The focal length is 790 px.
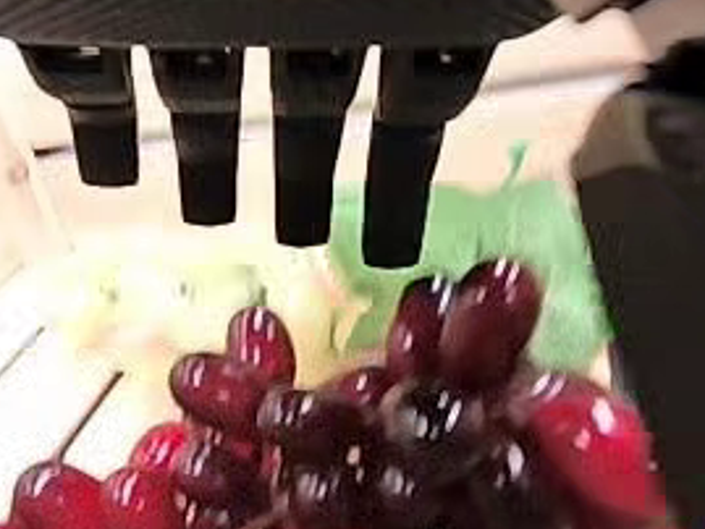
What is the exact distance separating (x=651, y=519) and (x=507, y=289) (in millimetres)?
57

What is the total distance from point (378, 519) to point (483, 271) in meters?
0.064

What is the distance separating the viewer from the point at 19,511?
192mm

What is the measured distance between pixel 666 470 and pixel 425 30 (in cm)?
5.6

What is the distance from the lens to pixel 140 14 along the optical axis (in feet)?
0.251

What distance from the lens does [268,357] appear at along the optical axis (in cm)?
22.3

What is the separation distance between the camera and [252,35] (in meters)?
0.081

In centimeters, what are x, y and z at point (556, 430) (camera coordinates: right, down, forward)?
(4.2, 3.4, 17.1)

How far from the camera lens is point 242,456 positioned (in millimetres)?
198

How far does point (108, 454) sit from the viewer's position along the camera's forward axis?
0.275 metres

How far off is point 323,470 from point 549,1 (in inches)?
5.17

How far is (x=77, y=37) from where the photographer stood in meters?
0.082

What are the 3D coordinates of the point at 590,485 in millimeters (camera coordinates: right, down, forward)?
(47, 44, 166)

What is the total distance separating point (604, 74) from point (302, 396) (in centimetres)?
23.0

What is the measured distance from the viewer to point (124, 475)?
0.625 ft

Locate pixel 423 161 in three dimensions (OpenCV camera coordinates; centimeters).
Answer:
(1.3, -1.9, 15.0)

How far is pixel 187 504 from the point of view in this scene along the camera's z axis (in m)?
0.187
